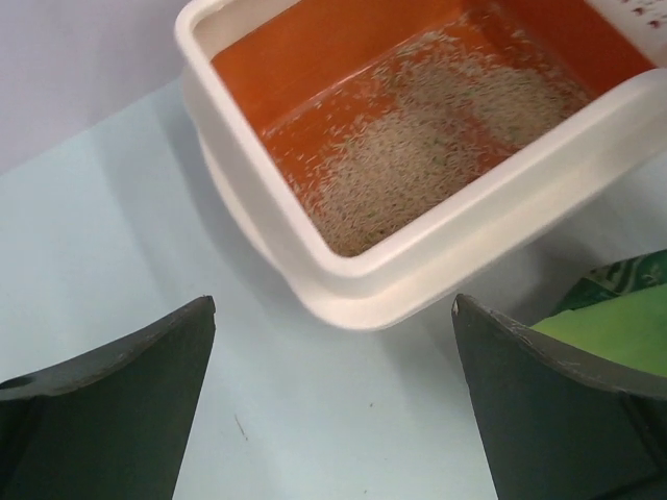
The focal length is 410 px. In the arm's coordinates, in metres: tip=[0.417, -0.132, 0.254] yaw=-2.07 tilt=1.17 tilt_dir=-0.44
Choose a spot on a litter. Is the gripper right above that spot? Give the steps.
Litter: pixel (418, 156)
Where the gripper would land: (359, 333)
Offset right in the picture: about 0.056 m
Offset up in the picture: about 0.184 m
Picture right, in the arm's axes = (cos(yaw), sin(yaw)) = (cos(-2.07), sin(-2.07)) = (-0.479, -0.878)
Picture up, in the arm's axes = (-sin(yaw), cos(yaw)) = (0.878, -0.479)
Move = offset right * picture right + offset up * picture up = 0.056 * (-0.479, -0.878) + 0.184 * (0.878, -0.479) = (0.135, -0.137) m
Target = tip + move = (0.417, -0.132) + (0.135, -0.137) = (0.552, -0.269) m
Distance to move = sqrt(0.135^2 + (-0.137)^2) = 0.192 m
Lined up (within 0.02 m)? 0.192 >= 0.02, so no
